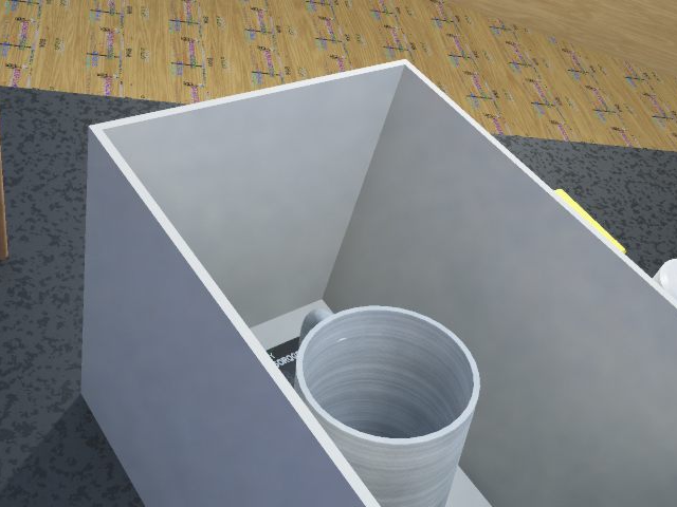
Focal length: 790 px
| the point at (274,353) range from camera | 19.5 in. |
| the mug at pixel (389,397) range from camera | 18.0 in. |
| the point at (190,40)/the point at (271,245) closer to camera | The point at (271,245). |
| larger camera distance the point at (258,248) or the point at (11,58) | The point at (11,58). |
